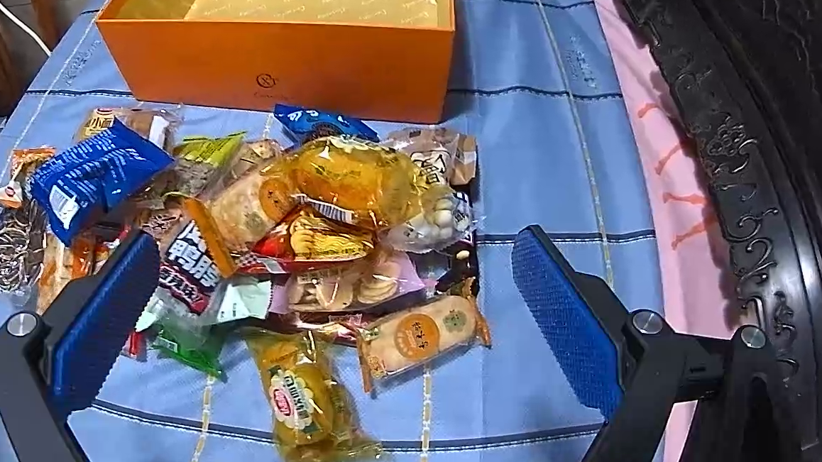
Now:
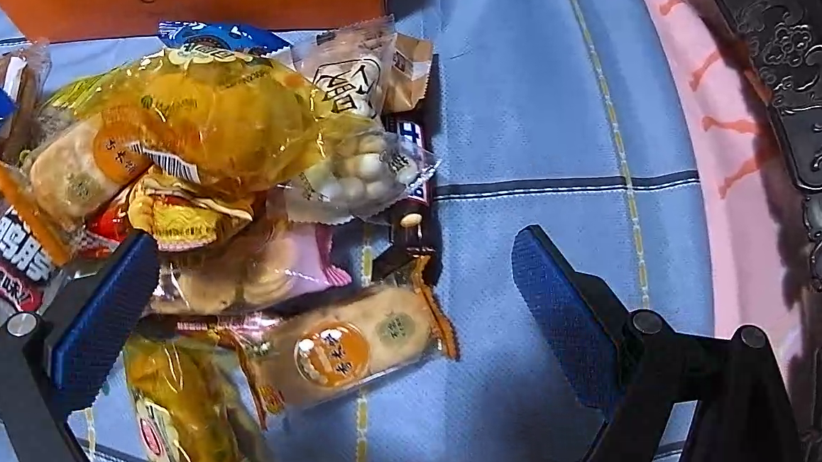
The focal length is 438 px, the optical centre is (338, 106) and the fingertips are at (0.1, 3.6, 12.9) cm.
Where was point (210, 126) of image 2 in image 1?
[365, 188]
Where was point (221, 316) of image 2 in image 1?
[341, 313]
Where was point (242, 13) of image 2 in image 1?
[337, 104]
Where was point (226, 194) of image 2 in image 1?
[361, 231]
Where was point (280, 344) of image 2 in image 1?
[384, 329]
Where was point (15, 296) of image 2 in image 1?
[191, 297]
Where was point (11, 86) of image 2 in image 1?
[156, 140]
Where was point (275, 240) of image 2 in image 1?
[380, 263]
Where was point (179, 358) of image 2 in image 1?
[313, 342]
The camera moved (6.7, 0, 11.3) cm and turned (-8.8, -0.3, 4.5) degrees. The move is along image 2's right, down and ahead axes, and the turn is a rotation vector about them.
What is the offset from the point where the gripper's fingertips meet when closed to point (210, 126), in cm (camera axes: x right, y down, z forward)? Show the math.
In image 1: (365, 188)
Lens distortion: small
Without the rotation = (365, 188) rotated by (8.8, 0.3, -4.5) degrees = (370, 117)
Disparity in x = 370 - 210 = 160 px
Pixels from centre = 370 - 338 = 32 px
Depth = (focal length * move right - pixels from centre * move ahead) / disparity = (438 * 6.7 - 32 * 11.3) / 160 = (2934.6 - 361.6) / 160 = 2573 / 160 = 16.1 cm
Right of the camera: about -4.9 cm
Down from the camera: about 0.8 cm
Offset = (right, down, depth) - fingertips = (-4.9, 0.8, 16.1) - (0.1, 3.6, 12.9) = (-5.0, -2.8, 3.2) cm
Would closing now pinch that exact spot? no
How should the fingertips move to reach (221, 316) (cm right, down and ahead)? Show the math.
In image 1: (341, 313)
Lens distortion: too large to triangulate
Depth by eye: about 18.9 cm
Right of the camera: about -5.7 cm
Down from the camera: about 10.2 cm
Offset = (right, down, depth) - fingertips = (-5.7, 10.2, 18.9) - (0.1, 3.6, 12.9) = (-5.8, 6.6, 6.0) cm
Would closing now pinch that exact spot? no
